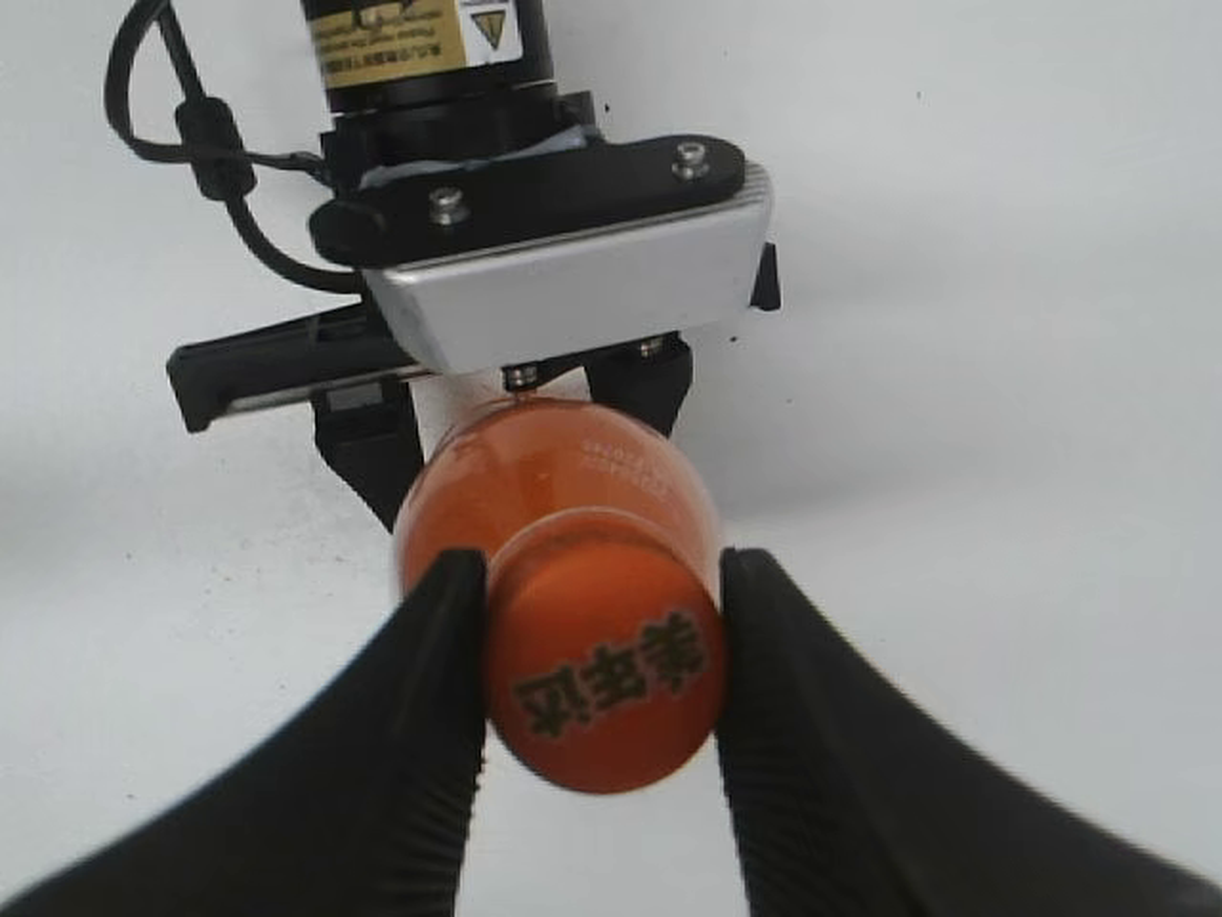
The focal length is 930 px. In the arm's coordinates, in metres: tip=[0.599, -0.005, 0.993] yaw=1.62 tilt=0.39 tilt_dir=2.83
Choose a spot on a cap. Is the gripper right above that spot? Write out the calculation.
Cap: pixel (604, 669)
Where the gripper would land: (606, 620)
Error right in the image ~ -0.003 m
Error up in the image ~ 0.000 m
Image right, in the arm's axes = (cos(yaw), sin(yaw)) = (cos(1.62), sin(1.62)) = (-0.049, 0.999)
Image up, in the arm's axes = (-sin(yaw), cos(yaw)) = (-0.999, -0.049)
Move = error right * image right + error up * image up = -0.003 * (-0.049, 0.999) + 0.000 * (-0.999, -0.049) = (0.000, -0.003) m
Target = tip + move = (0.599, -0.005) + (0.000, -0.003) = (0.599, -0.008) m
Distance to move = sqrt(0.000**2 + (-0.003)**2) = 0.003 m
Lined up (within 0.02 m)? 0.003 < 0.02, so yes
